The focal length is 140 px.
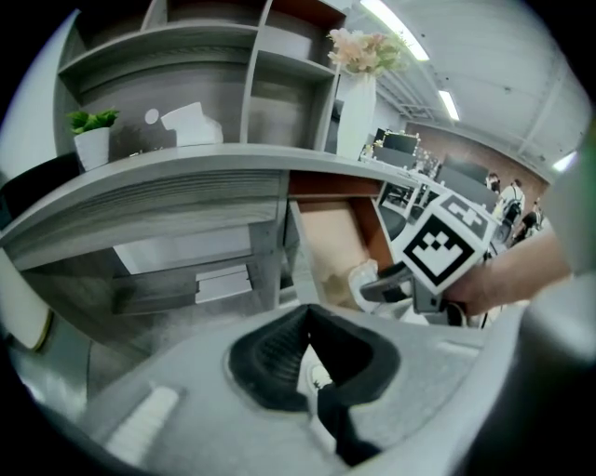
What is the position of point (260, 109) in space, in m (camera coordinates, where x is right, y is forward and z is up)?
(-0.141, 0.356, 0.419)

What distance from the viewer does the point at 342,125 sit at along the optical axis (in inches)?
10.44

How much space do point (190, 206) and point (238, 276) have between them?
0.414 m

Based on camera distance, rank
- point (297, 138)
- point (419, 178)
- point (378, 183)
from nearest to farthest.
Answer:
point (378, 183) < point (297, 138) < point (419, 178)

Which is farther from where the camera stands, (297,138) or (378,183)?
(297,138)

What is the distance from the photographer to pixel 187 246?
473mm

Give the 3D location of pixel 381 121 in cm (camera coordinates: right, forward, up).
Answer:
(213.6, 289.1, 315.3)

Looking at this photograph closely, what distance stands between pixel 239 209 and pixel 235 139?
39.2 centimetres

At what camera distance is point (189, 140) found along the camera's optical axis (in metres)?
0.229

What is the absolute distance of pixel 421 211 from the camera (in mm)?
1757

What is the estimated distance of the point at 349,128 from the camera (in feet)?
0.835

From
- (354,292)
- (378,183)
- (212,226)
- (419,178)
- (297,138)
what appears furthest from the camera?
(419,178)

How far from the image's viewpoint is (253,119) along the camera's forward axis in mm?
368

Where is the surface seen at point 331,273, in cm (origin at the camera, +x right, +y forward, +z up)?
(4.8, 23.4, -6.5)

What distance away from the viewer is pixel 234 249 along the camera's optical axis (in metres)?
0.577

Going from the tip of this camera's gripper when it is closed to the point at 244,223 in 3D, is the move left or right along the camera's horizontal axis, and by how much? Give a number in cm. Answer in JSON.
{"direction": "left", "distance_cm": 7.7}

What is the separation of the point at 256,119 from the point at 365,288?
56.0cm

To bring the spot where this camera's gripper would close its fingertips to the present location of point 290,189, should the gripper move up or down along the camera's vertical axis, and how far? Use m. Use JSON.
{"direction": "up", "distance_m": 0.111}

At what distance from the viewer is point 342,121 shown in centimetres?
26.0

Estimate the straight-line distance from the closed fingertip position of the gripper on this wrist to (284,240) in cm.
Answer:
11.9

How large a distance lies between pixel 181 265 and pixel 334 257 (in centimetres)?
58.3

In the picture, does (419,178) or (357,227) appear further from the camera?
(419,178)

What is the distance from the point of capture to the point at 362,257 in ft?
0.917

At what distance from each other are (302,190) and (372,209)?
6.99 inches

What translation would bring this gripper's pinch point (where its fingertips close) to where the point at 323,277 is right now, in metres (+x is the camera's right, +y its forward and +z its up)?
(0.026, 0.116, -0.015)

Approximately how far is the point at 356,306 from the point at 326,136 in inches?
19.76
